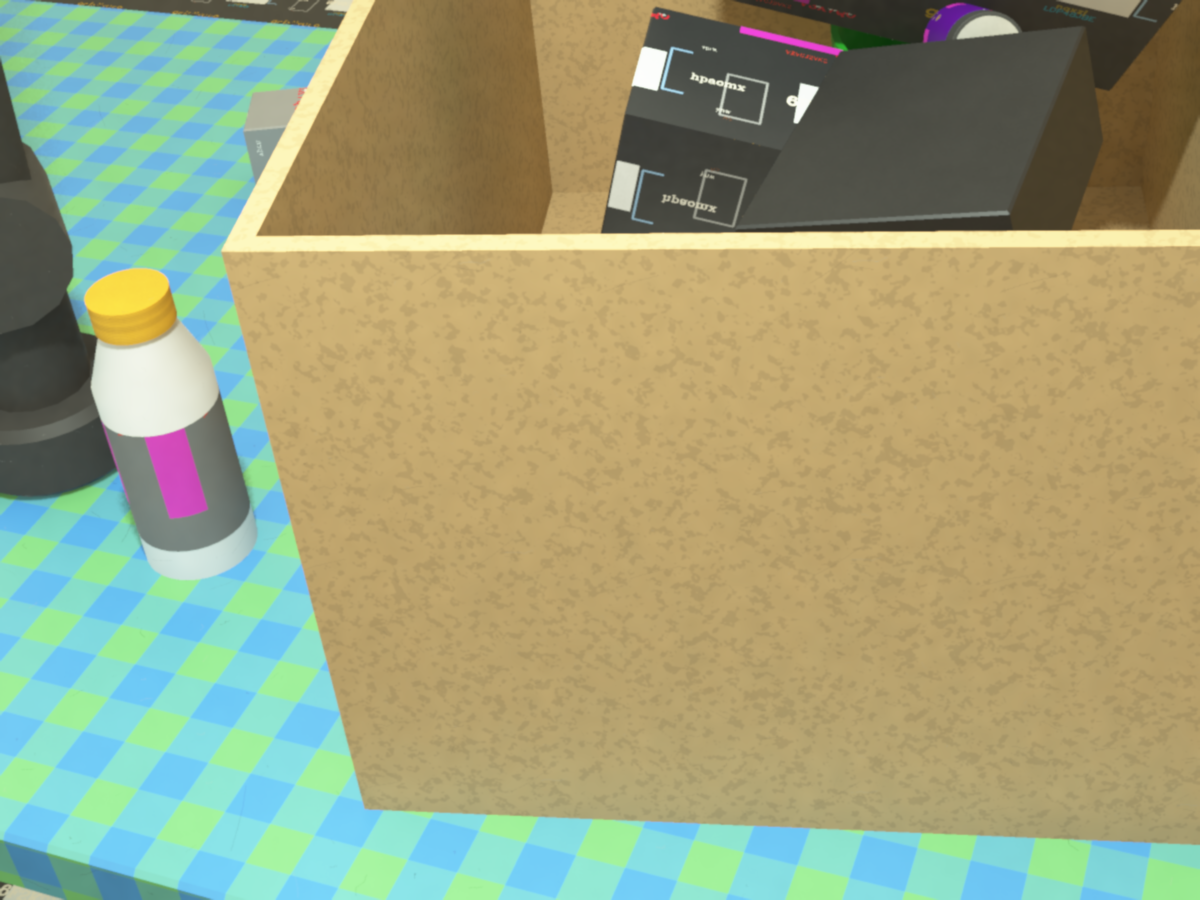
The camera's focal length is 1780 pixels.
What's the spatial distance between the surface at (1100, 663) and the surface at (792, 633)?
Roughly 3.5 inches.

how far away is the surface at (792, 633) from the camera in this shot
Roughly 20.4 inches.

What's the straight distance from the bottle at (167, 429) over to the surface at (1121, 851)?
Roughly 14.1 inches.

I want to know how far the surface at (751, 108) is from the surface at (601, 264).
Roughly 7.8 inches.

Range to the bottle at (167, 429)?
Roughly 25.4 inches.

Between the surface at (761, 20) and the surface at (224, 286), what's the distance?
Roughly 11.2 inches.

